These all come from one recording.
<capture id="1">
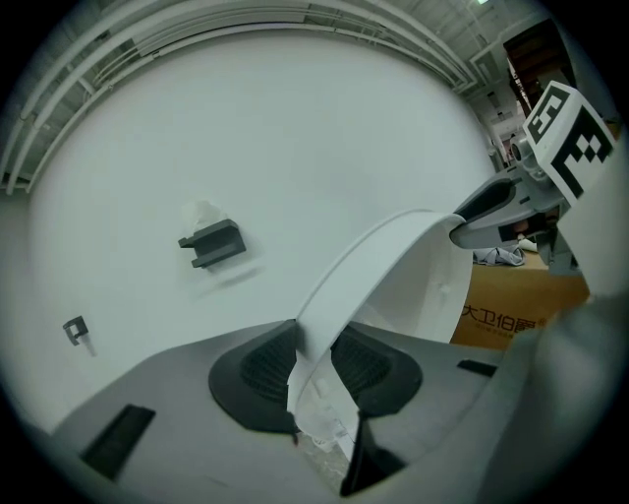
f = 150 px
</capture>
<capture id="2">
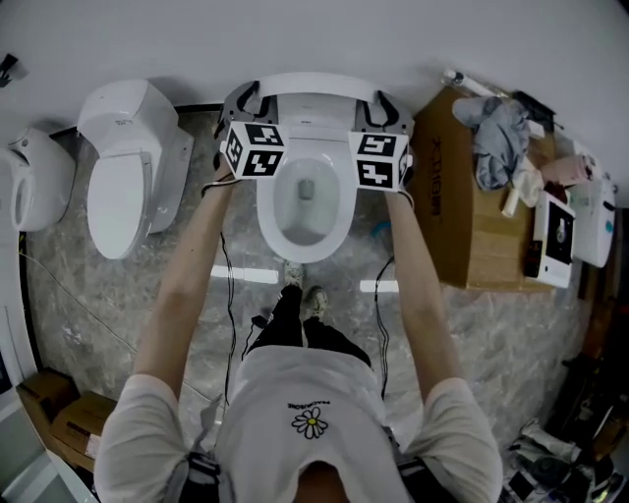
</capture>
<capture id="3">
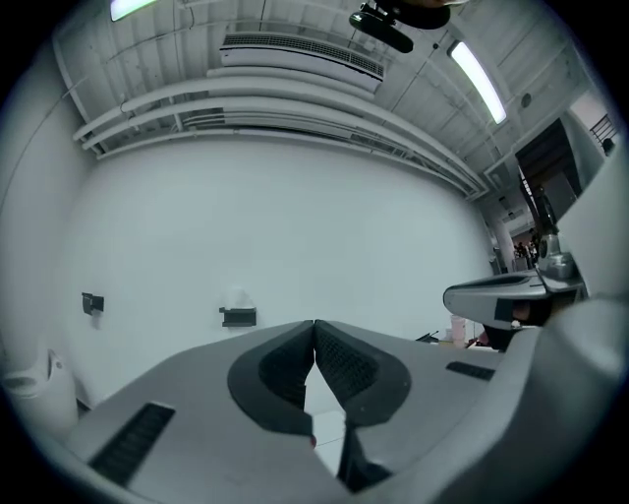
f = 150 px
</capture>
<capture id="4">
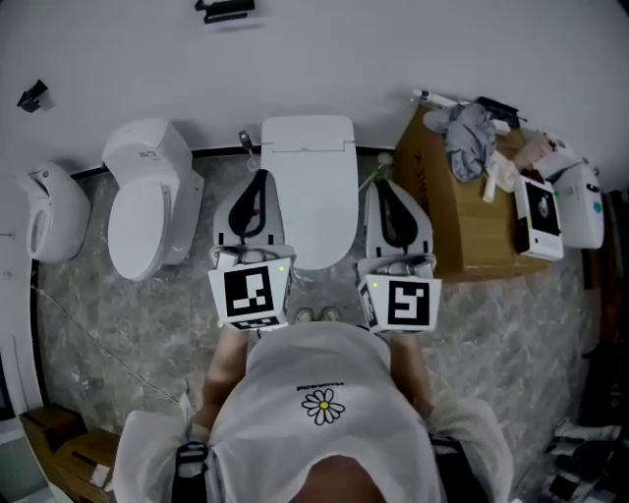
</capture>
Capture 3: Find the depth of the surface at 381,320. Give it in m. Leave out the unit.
0.884

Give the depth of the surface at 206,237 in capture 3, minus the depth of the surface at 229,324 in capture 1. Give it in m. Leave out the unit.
0.319

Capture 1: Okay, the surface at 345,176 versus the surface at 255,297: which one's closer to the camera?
surface at 255,297

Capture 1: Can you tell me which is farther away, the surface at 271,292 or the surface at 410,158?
surface at 410,158

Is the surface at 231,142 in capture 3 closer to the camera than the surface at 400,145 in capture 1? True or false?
false

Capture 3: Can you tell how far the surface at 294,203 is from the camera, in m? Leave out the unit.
1.006

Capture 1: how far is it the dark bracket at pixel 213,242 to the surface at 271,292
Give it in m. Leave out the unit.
0.265

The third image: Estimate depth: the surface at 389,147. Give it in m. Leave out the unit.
1.448

